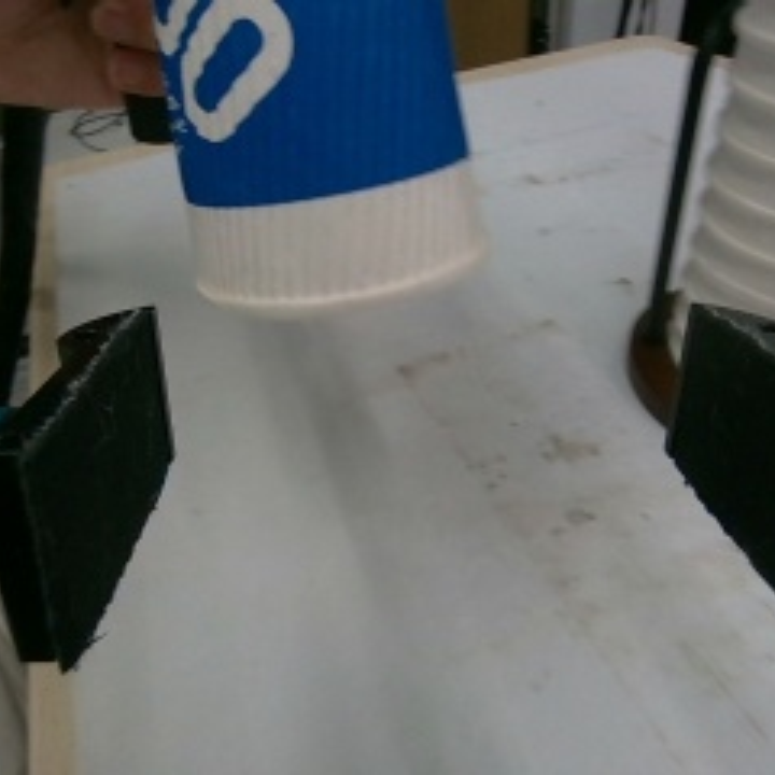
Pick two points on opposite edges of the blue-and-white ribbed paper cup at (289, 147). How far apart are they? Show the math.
Actual size: about 5.7 cm
Edges: (182, 165), (460, 121)
Size in the image = sqrt((460 - 182)^2 + (165 - 121)^2) = 281 px
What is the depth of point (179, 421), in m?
0.285
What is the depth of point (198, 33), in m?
0.130
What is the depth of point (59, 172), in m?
0.512
